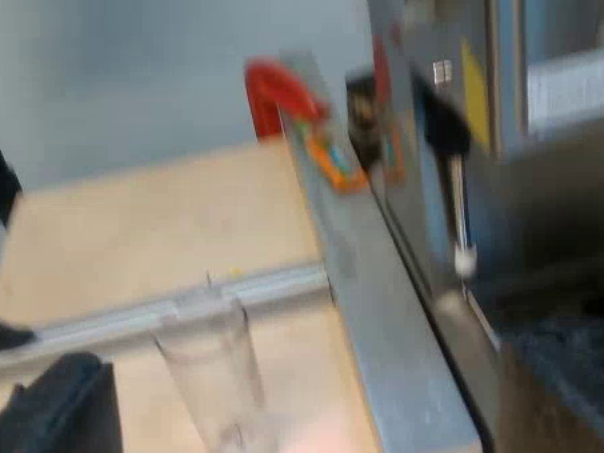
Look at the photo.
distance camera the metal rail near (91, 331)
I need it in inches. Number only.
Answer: 22.9
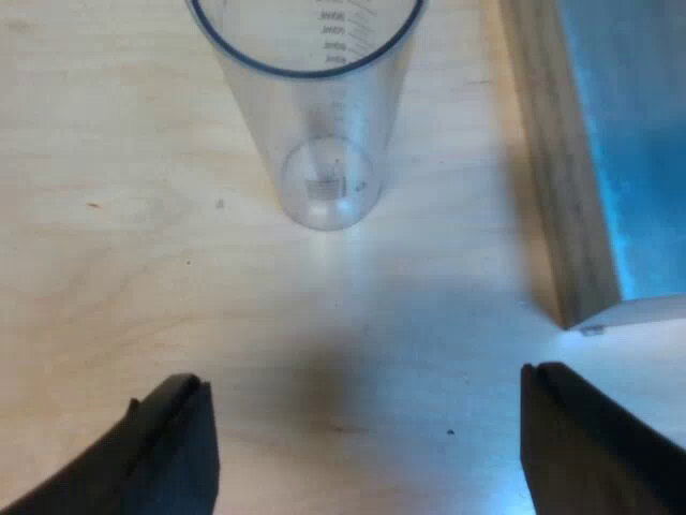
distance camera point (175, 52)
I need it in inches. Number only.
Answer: 10.8
